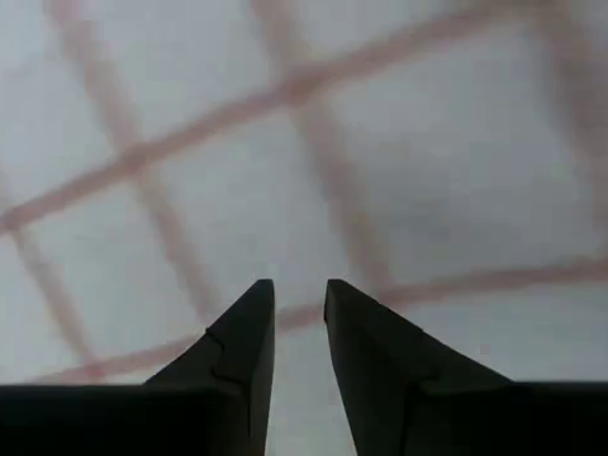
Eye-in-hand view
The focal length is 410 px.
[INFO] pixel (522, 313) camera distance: 124 millimetres
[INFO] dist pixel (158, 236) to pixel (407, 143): 85 millimetres
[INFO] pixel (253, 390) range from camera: 60 millimetres
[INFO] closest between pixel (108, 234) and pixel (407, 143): pixel (407, 143)
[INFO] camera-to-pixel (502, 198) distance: 116 millimetres
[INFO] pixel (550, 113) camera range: 109 millimetres
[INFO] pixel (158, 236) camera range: 138 millimetres
